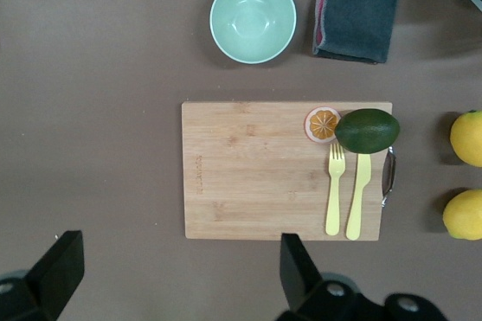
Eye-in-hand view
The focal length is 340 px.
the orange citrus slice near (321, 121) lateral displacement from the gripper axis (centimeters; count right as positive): 19.3
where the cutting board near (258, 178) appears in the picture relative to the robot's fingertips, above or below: above
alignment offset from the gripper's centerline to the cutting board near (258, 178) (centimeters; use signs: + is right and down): (9.9, 8.3)
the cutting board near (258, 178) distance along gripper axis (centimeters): 38.1
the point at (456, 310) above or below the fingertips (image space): below
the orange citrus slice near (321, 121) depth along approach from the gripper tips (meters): 0.362
